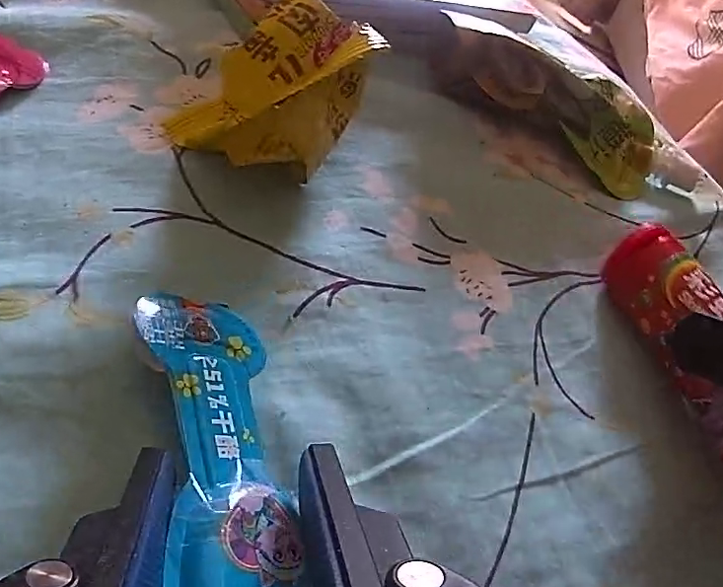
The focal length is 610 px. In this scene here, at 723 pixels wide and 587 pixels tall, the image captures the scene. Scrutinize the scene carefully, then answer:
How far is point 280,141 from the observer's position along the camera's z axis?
0.172 metres

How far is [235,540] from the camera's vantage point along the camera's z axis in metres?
0.101

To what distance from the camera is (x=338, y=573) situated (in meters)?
0.081

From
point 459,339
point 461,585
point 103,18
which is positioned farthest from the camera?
point 103,18

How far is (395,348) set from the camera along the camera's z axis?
17.0 centimetres

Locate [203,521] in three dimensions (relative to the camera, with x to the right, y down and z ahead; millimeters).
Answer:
(-27, 41, 102)

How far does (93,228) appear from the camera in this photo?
0.161m

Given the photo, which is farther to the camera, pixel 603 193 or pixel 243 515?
pixel 603 193

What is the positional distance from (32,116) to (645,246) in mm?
218

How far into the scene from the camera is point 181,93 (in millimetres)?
208

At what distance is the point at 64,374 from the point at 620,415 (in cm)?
16.5

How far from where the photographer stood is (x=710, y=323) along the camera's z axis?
0.169 m

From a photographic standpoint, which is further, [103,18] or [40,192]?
[103,18]

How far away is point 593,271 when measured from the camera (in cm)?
22.1

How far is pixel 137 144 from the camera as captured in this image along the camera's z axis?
0.614ft

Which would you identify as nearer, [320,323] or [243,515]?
[243,515]

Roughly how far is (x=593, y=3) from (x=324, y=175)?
205.0 centimetres

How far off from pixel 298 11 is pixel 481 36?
0.101m

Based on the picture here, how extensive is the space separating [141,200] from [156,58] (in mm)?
78

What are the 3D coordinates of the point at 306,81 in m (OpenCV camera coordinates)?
(-0.014, -0.059, 0.163)

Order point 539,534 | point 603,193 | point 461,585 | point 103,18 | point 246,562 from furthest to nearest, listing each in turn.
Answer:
1. point 603,193
2. point 103,18
3. point 539,534
4. point 246,562
5. point 461,585

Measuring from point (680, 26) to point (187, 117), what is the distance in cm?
149.4

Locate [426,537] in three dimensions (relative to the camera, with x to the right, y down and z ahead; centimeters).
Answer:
(1.8, 5.8, 13.8)
